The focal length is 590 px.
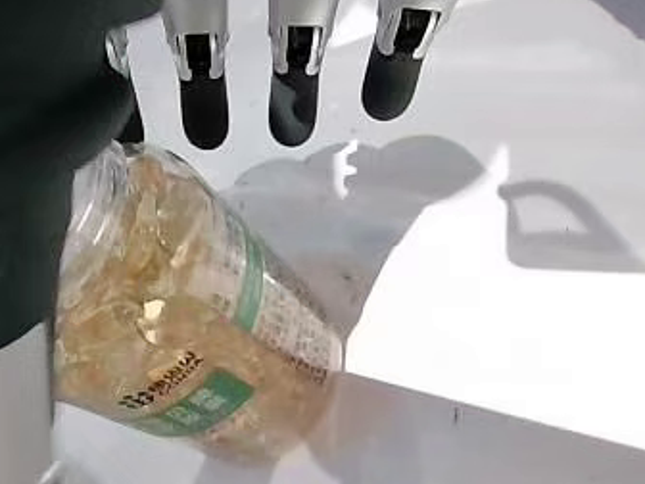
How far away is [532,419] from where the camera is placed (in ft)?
0.434

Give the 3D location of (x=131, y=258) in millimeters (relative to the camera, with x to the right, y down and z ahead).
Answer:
(-34, 3, 101)

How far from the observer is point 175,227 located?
108 mm

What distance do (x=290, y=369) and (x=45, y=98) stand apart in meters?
0.097

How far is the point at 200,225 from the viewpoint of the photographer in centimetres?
11.3

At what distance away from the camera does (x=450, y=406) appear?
13.9cm

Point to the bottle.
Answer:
(191, 298)

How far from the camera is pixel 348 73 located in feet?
0.662

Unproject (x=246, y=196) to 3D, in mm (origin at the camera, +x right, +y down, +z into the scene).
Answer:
(-25, -15, 195)

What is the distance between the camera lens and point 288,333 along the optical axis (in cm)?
13.5

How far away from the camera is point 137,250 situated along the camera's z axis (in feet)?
0.333

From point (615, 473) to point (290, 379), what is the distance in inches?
2.68

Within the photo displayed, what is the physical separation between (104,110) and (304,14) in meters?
0.078

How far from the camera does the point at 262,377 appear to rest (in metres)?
0.128
